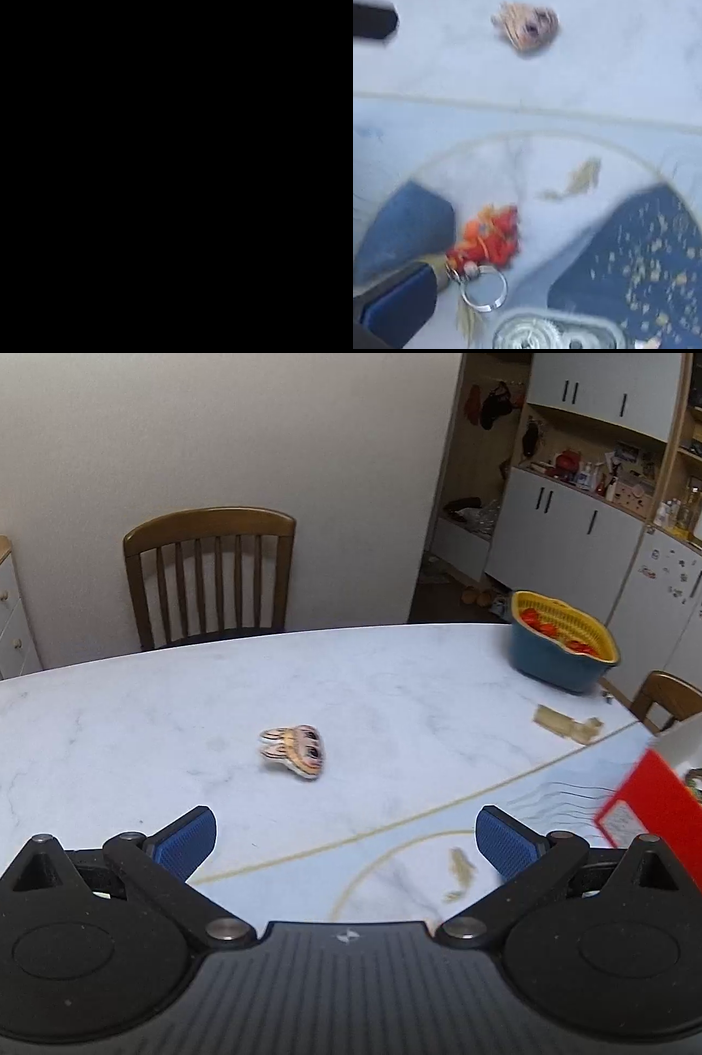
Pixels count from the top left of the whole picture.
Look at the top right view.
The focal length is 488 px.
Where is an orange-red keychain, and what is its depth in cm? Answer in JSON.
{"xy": [488, 236], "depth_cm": 30.9}
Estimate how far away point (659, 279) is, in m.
0.301
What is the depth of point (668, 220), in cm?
32.8
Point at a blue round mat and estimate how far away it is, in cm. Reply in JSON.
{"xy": [641, 252], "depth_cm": 31.4}
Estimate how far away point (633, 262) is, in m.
0.310
